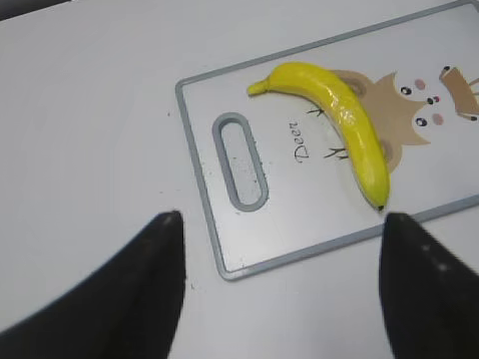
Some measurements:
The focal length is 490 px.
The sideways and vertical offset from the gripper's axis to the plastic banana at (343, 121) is 0.067 metres to the right and 0.106 metres down.
